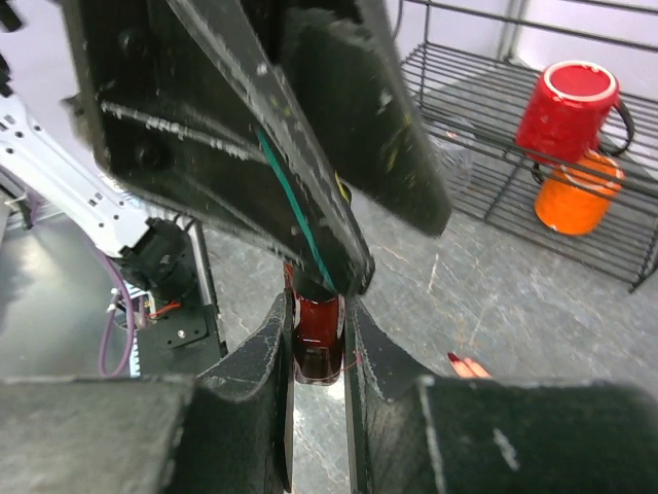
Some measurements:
Question: Quick check: width of the red mug in mm?
Answer: 117mm

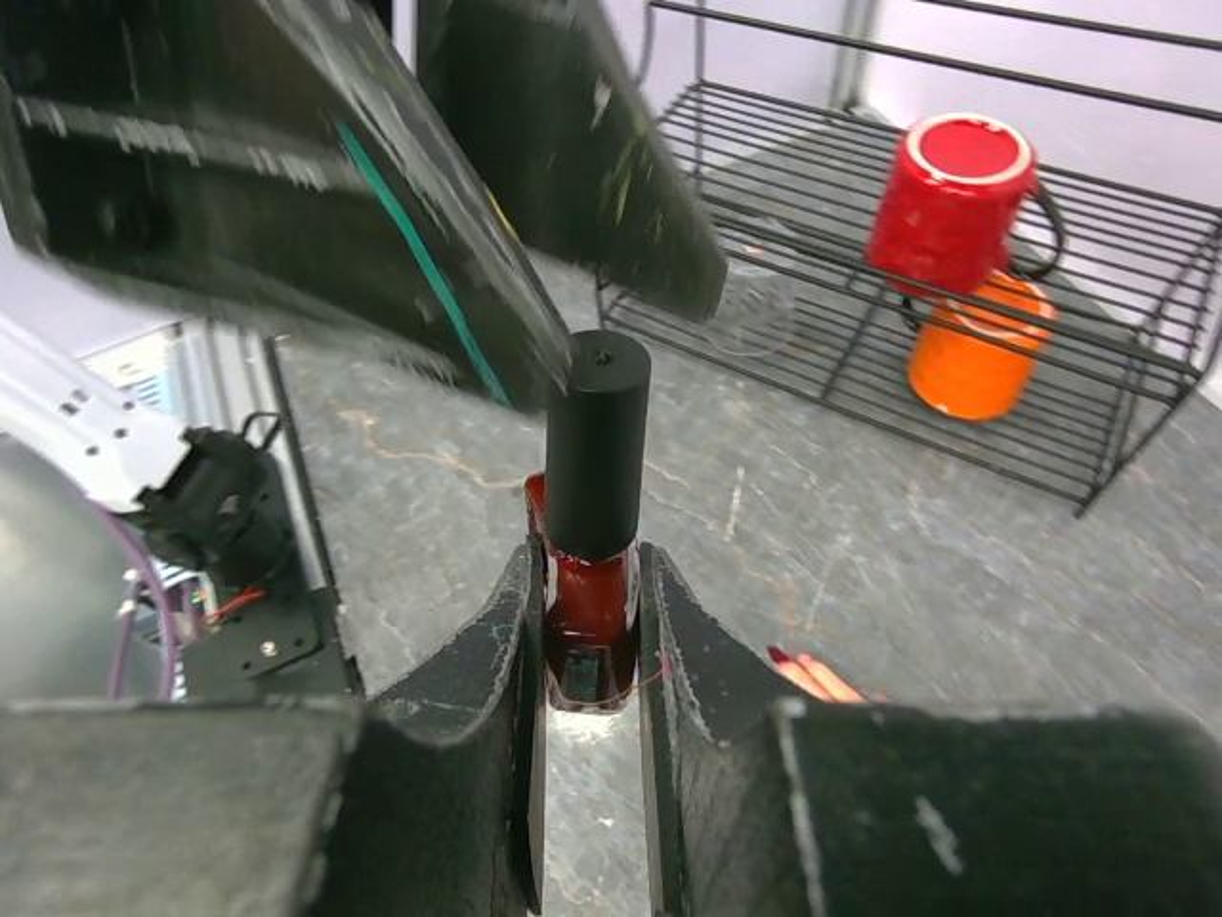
Question: Quick check: width of the black cap in mm?
Answer: 14mm

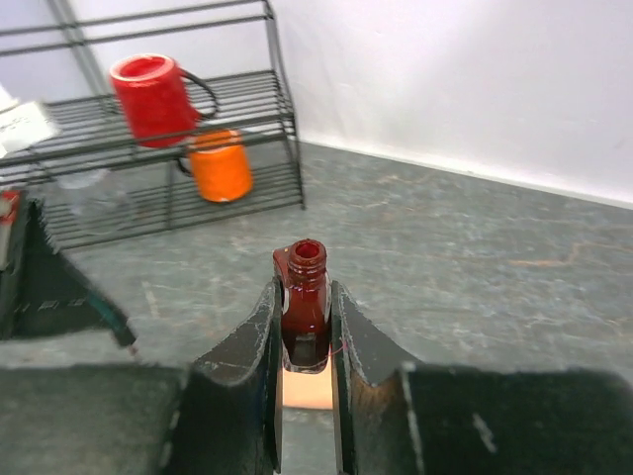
Question: Quick check: width of the small dark red polish bottle in mm?
Answer: 15mm

